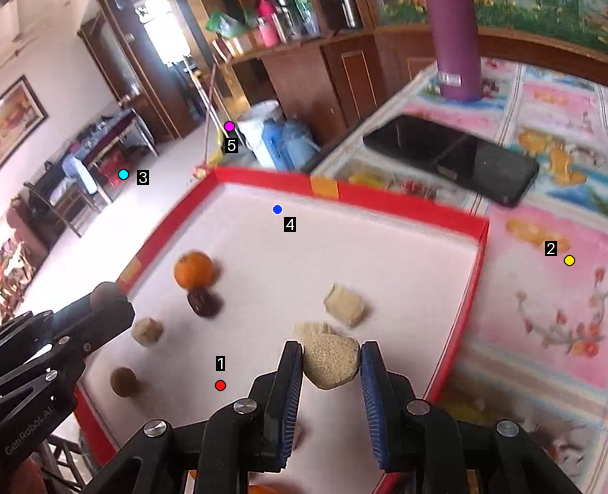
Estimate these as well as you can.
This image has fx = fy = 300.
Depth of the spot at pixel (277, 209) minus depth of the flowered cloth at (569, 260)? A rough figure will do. About 0.1 metres
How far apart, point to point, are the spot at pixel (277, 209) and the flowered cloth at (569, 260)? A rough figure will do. About 0.2 metres
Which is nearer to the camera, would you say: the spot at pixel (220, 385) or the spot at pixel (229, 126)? The spot at pixel (220, 385)
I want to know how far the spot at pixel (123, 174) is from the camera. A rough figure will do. About 3.2 metres
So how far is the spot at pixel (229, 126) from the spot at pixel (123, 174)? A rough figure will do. About 2.0 metres
